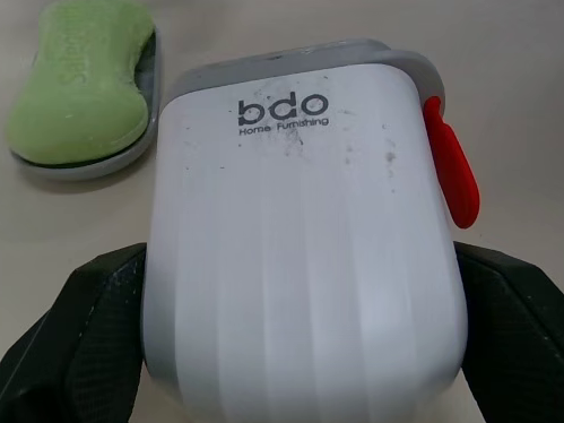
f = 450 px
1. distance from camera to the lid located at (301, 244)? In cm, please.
7.7 cm.
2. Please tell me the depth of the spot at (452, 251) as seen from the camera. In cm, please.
8.2 cm.
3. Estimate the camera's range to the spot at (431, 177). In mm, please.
89 mm.
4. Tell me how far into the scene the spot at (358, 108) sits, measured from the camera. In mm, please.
91 mm.
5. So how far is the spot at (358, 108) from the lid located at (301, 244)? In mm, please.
33 mm.
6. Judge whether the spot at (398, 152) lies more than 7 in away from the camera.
No.
